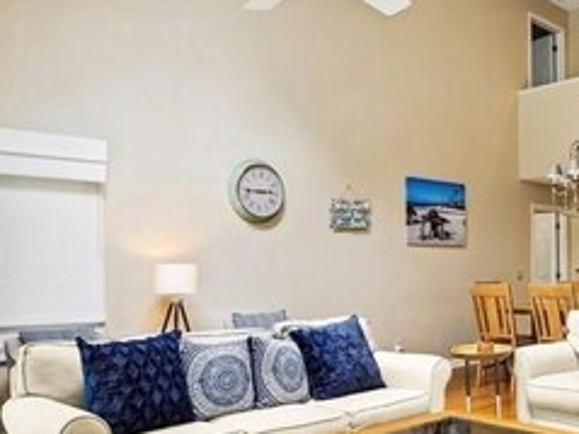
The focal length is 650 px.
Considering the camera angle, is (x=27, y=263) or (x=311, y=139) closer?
(x=27, y=263)

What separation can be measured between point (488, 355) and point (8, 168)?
3.85m

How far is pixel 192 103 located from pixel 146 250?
1.27 m

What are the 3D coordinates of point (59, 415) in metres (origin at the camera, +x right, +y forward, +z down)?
(-0.86, 2.70, 0.78)

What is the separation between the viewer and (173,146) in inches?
221

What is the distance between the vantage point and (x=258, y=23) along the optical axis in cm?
613

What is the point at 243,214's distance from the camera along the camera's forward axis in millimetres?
5846

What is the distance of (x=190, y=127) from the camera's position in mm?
5694

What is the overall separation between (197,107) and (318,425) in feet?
11.0

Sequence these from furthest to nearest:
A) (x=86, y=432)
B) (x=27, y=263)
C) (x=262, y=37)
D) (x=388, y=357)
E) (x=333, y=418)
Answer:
(x=262, y=37)
(x=27, y=263)
(x=388, y=357)
(x=333, y=418)
(x=86, y=432)

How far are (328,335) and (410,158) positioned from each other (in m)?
3.66

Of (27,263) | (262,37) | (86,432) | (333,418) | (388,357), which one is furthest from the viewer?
(262,37)

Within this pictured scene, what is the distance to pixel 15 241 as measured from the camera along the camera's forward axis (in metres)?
5.05

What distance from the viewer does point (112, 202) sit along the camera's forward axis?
17.6 ft

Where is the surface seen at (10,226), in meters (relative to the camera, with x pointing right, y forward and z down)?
(-1.86, 5.04, 0.10)

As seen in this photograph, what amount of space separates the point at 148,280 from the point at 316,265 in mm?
1548

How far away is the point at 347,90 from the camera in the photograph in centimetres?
661

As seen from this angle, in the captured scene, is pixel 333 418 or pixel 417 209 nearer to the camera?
pixel 333 418

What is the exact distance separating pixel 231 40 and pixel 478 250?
11.8 feet

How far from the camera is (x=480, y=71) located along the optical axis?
768 centimetres

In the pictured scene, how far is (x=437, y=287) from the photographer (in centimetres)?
704

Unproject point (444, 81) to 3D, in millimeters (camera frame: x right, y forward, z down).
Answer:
(1793, 7339, -1522)

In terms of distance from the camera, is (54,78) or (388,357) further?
(54,78)
